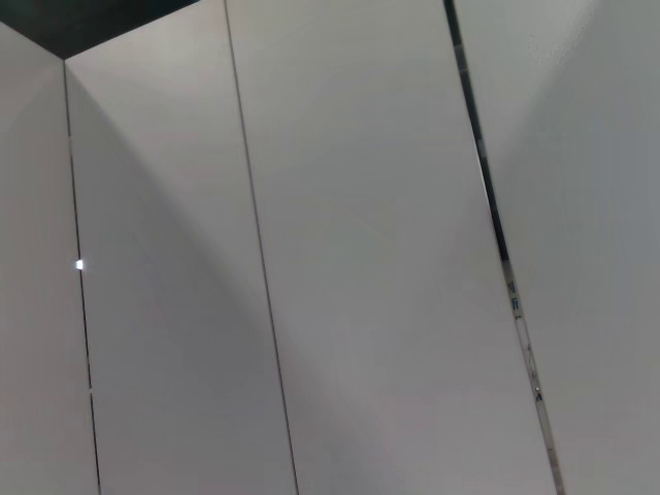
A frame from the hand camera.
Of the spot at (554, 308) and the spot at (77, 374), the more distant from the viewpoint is the spot at (77, 374).
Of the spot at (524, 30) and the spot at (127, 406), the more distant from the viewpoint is the spot at (127, 406).
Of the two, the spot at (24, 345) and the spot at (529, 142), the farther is the spot at (24, 345).
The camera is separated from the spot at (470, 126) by 73 cm.
